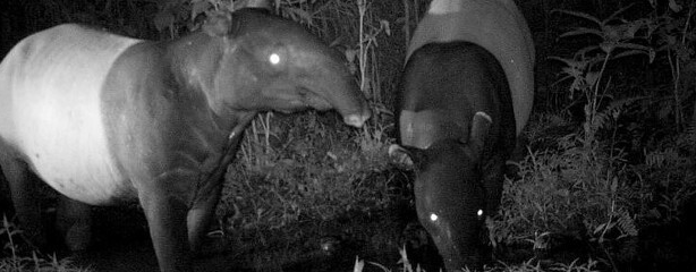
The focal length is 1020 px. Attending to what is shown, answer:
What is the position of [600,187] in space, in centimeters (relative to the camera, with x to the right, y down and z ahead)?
(166, 34, 675)

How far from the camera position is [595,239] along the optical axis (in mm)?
6403

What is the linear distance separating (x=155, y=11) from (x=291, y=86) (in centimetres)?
306

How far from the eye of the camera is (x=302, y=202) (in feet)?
24.3

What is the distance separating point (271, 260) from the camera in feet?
20.9

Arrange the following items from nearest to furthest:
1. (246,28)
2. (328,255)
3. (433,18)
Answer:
(246,28) → (328,255) → (433,18)

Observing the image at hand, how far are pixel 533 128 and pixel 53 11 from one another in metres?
4.10

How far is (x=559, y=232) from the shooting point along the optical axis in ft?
21.3

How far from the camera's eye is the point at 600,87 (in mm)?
10108

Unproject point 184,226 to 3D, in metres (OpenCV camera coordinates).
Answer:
(-0.88, 0.48, 5.48)

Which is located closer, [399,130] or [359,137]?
[399,130]

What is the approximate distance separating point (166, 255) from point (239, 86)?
1020 mm

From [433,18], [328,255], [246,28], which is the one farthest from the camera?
[433,18]

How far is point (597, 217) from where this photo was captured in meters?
6.57

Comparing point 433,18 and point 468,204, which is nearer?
point 468,204

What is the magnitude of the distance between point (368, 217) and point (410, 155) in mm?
1655

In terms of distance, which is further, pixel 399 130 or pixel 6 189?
pixel 6 189

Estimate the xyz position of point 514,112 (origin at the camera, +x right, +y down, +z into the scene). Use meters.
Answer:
(1.16, -0.16, 7.15)

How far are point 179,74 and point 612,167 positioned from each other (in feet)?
11.2

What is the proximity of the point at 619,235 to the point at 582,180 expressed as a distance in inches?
20.3

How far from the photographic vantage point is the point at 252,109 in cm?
527

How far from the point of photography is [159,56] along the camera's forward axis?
212 inches

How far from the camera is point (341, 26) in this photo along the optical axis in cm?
882
